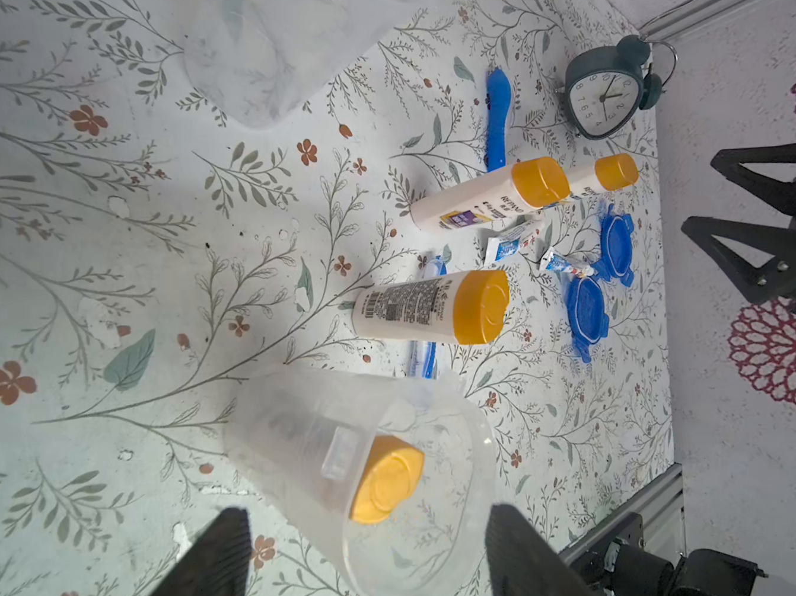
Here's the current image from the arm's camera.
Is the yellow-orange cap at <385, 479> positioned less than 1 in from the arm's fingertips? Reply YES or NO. NO
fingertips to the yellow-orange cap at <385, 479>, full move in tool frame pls 0.1 in to the right; 1.6 in down; 1.9 in forward
